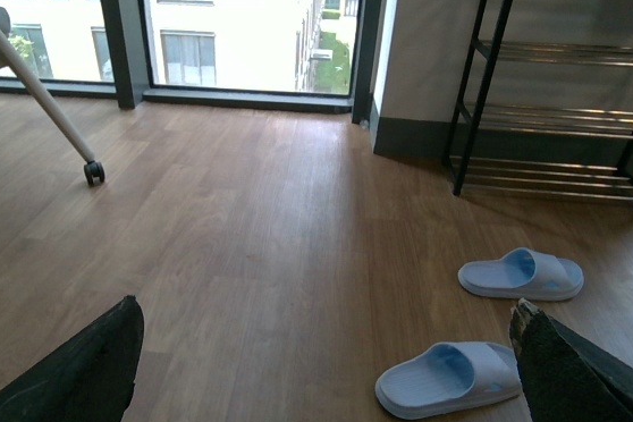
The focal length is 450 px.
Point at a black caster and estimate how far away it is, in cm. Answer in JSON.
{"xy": [92, 170], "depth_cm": 117.9}
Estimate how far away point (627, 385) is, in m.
0.073
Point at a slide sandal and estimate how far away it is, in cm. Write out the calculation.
Pixel: (457, 376)
Opposite edges: (439, 343), (452, 410)
Size in the image = √((452 - 439)² + (410 - 343)²) = 68 px
True size ≈ 9.3 cm
Distance = focal length × true size / size in the image = 450 × 9.3 / 68 = 61.5 cm
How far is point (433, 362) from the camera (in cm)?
66.3
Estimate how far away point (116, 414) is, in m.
0.088
